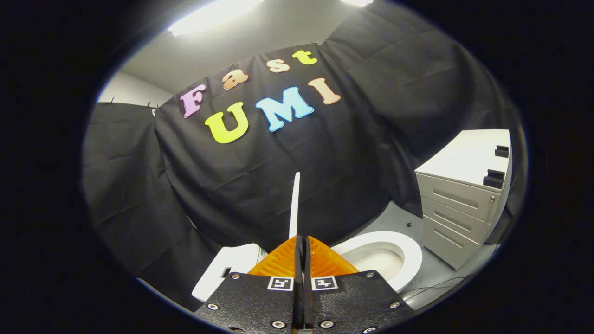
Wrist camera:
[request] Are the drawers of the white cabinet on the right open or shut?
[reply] Shut
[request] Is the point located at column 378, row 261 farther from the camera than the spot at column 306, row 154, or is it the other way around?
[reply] The spot at column 306, row 154
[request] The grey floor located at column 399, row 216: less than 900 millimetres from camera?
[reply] No
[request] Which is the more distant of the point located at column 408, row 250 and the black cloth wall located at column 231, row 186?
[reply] The black cloth wall
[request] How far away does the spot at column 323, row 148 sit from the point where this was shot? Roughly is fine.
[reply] 1075 millimetres
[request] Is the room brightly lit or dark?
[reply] Brightly lit, by ceiling lights
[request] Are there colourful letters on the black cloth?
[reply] Yes, there are.
